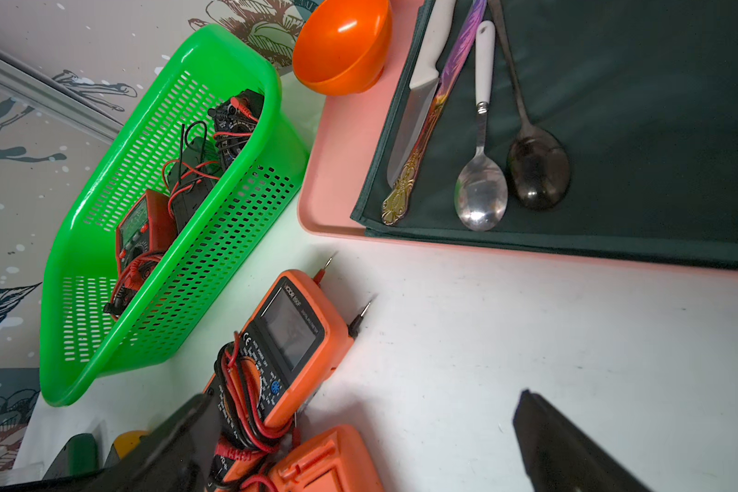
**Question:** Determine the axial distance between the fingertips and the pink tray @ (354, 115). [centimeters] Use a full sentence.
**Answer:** Measured along the approach axis, the fingertips are short of the pink tray @ (354, 115) by 28.8 centimeters.

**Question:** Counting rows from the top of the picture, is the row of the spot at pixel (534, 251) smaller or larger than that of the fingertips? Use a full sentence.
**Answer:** The row number is smaller for the spot at pixel (534, 251).

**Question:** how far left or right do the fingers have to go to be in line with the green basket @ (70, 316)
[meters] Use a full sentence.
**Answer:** Compared with the fingertips, the green basket @ (70, 316) sits off to the side by 0.353 meters left.

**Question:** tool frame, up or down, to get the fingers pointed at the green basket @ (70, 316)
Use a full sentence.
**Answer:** For pointing at the green basket @ (70, 316), the required vertical shift in the tool frame is down.

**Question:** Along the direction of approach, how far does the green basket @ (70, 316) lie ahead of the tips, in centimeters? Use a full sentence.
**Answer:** The axial distance from the jaws to the green basket @ (70, 316) is 22.4 centimeters.

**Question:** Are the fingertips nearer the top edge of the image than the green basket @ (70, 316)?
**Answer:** No.

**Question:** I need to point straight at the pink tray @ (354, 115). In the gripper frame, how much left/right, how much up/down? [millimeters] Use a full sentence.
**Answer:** To center the pink tray @ (354, 115) on the tool axis, the gripper moves 13 millimeters left and 42 millimeters up.

